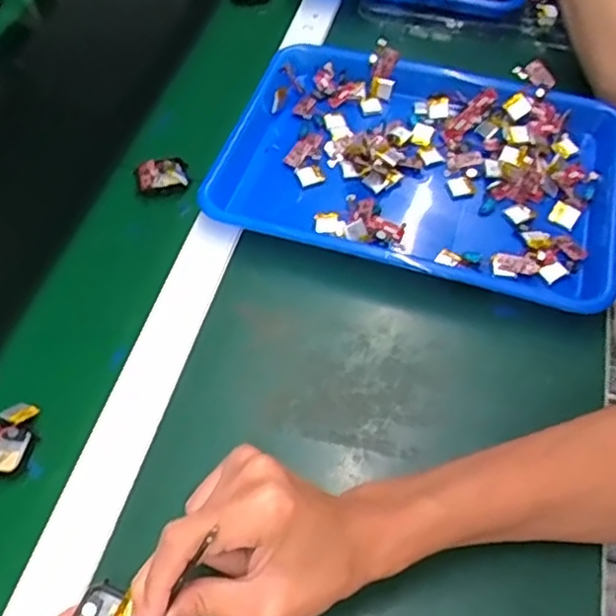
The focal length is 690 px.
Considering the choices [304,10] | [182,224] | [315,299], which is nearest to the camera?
[315,299]

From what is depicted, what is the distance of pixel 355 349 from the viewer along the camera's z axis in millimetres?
516

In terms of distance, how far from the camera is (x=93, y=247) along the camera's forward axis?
22.29 inches

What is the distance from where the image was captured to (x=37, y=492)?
0.451 metres

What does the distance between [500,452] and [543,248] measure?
0.677 ft

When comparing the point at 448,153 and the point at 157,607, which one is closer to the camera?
the point at 157,607

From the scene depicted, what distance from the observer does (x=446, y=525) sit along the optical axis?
38.2 cm

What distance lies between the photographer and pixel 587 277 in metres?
0.547

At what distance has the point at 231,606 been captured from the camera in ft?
1.119

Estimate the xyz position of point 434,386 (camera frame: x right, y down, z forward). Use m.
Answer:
(0.090, 0.056, 0.493)

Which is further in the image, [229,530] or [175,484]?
[175,484]

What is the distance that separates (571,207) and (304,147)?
0.234m

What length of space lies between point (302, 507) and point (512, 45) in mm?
610

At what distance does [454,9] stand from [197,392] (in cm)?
50.4

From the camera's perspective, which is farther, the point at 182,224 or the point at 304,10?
the point at 304,10

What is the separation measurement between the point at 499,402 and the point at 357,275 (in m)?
0.142

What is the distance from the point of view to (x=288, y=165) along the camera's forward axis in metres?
0.613

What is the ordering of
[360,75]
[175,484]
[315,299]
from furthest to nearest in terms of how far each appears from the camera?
[360,75]
[315,299]
[175,484]

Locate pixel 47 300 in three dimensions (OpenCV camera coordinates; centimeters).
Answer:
(-20.1, -0.6, 52.9)

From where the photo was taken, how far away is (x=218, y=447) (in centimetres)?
47.3

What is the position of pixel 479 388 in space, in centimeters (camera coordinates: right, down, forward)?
(12.2, 5.7, 49.4)

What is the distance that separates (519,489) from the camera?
1.284 ft

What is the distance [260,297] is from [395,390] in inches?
4.94
